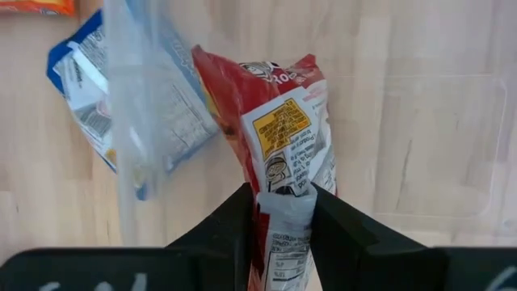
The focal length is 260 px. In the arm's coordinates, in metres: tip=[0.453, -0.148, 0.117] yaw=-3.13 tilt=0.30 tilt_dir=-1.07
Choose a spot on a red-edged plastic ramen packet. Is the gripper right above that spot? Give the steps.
Red-edged plastic ramen packet: pixel (266, 98)
Where the gripper would land: (281, 191)
Error right in the image: about -0.004 m
Error up in the image: about 0.036 m
Image right, in the arm's axes = (cos(yaw), sin(yaw)) = (cos(-3.13), sin(-3.13)) = (-1.000, -0.012)
Image up, in the arm's axes = (-sin(yaw), cos(yaw)) = (0.012, -1.000)
Move = error right * image right + error up * image up = -0.004 * (-1.000, -0.012) + 0.036 * (0.012, -1.000) = (0.004, -0.036) m
New position = tip + move = (0.453, -0.148) + (0.004, -0.036) = (0.457, -0.184) m
Length of the move = sqrt(0.004^2 + (-0.036)^2) = 0.036 m
Lined up (within 0.02 m)? 0.036 >= 0.02, so no
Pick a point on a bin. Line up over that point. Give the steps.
Bin: pixel (417, 59)
Where the gripper would land: (281, 191)
Error right in the image: about 0.096 m
Error up in the image: about 0.076 m
Image right, in the arm's axes = (cos(yaw), sin(yaw)) = (cos(-3.13), sin(-3.13)) = (-1.000, -0.012)
Image up, in the arm's axes = (-sin(yaw), cos(yaw)) = (0.012, -1.000)
Move = error right * image right + error up * image up = 0.096 * (-1.000, -0.012) + 0.076 * (0.012, -1.000) = (-0.095, -0.077) m
New position = tip + move = (0.453, -0.148) + (-0.095, -0.077) = (0.358, -0.225) m
Length of the move = sqrt((-0.095)^2 + (-0.077)^2) = 0.122 m
Already lined up (within 0.02 m)? 0.122 >= 0.02, so no
